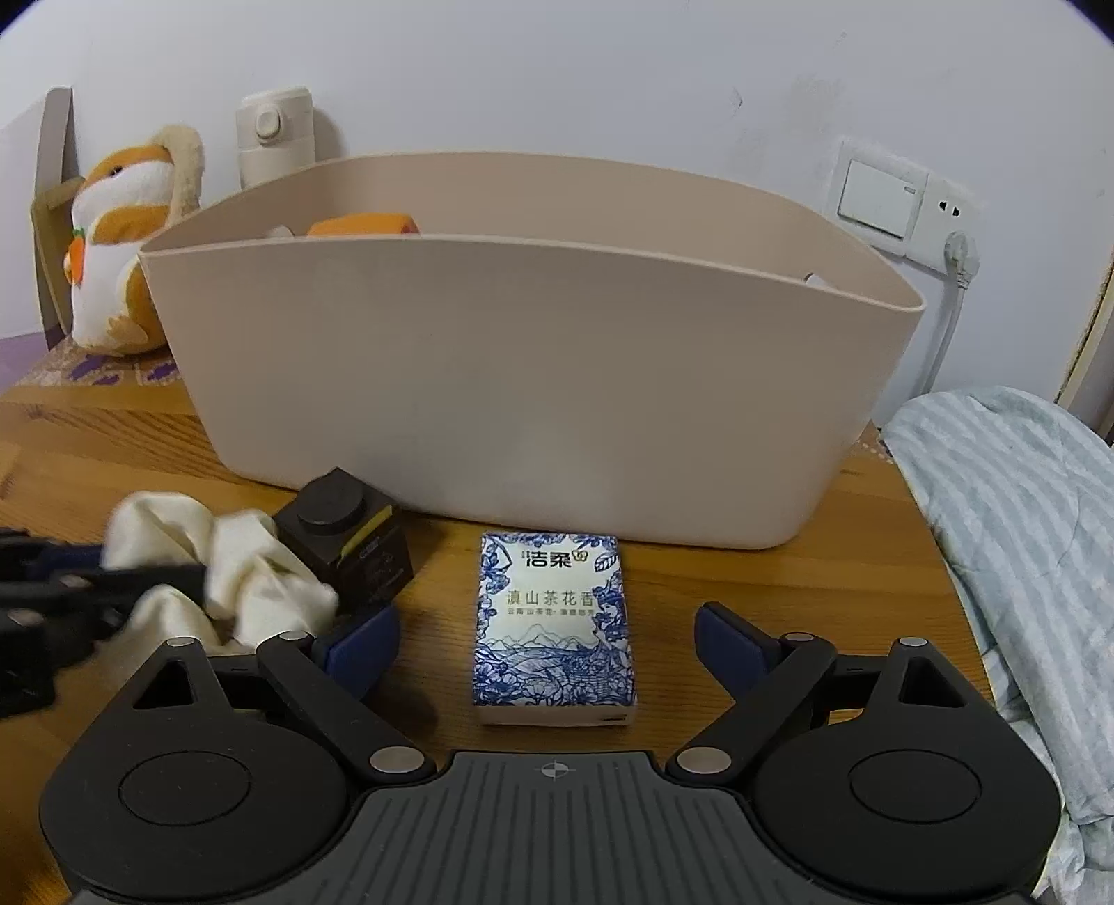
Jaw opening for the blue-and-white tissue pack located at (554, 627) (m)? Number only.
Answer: 0.046
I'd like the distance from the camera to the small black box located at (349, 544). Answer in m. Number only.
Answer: 0.145
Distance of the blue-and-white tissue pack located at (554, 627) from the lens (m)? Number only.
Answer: 0.150
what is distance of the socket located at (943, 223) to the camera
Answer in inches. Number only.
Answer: 12.4
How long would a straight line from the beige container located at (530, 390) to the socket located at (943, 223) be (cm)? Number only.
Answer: 43.5
